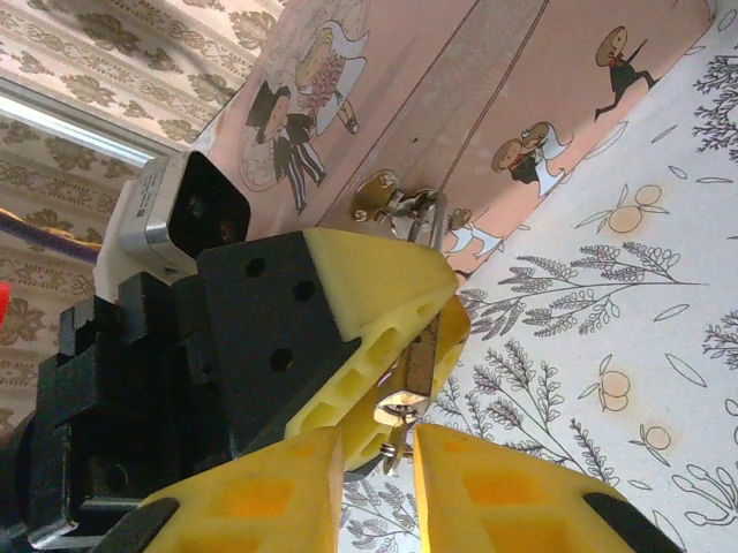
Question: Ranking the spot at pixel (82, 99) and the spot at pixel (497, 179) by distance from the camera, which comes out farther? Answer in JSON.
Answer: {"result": "spot at pixel (82, 99)"}

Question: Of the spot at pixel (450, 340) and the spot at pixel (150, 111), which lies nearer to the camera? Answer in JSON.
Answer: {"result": "spot at pixel (450, 340)"}

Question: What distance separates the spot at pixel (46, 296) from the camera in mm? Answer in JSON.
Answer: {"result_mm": 668}

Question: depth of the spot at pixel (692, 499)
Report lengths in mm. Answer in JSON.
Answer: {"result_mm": 130}

